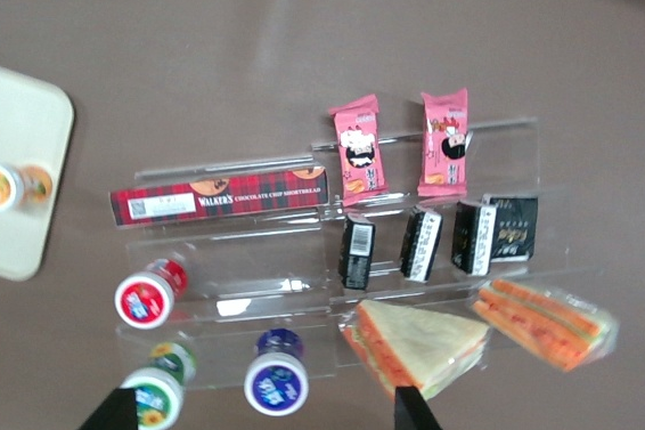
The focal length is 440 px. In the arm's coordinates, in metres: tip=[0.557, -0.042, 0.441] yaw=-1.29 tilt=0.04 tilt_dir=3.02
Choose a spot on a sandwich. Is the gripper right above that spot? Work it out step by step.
Sandwich: at (410, 347)
Spot straight below the gripper: (296, 226)
Offset right in the image ≈ 0.104 m
Offset up in the image ≈ -0.082 m
Image right, in the arm's axes = (cos(yaw), sin(yaw)) = (cos(-1.29), sin(-1.29)) = (0.277, -0.961)
Image up, in the arm's axes = (-sin(yaw), cos(yaw)) = (0.961, 0.277)
Move = offset right * image right + offset up * image up = 0.104 * (0.277, -0.961) + (-0.082) * (0.961, 0.277) = (-0.050, -0.123) m
Target = tip + move = (0.557, -0.042) + (-0.050, -0.123) = (0.507, -0.165) m
Length of the move = sqrt((-0.050)^2 + (-0.123)^2) = 0.133 m
Lined up (within 0.02 m)? 0.133 >= 0.02, so no
